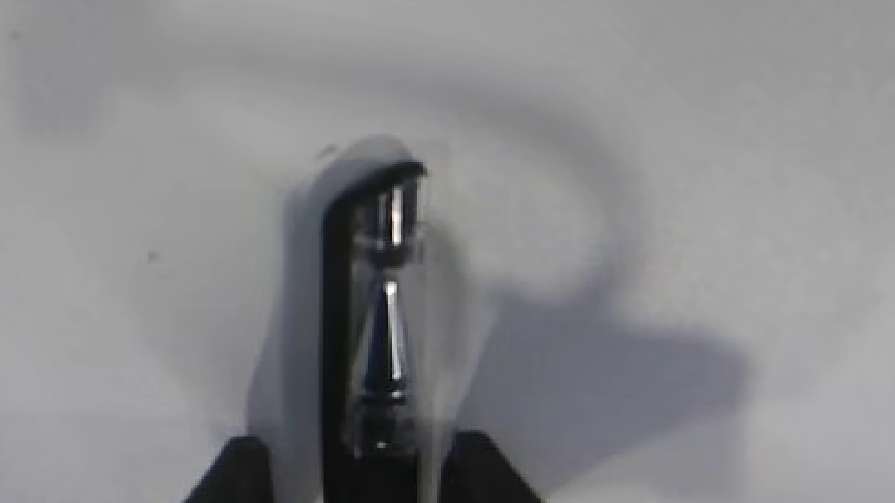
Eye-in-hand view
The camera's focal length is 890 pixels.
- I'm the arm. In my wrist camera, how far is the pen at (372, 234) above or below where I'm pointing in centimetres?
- Up 3.3 centimetres
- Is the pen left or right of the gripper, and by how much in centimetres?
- Right 0.3 centimetres
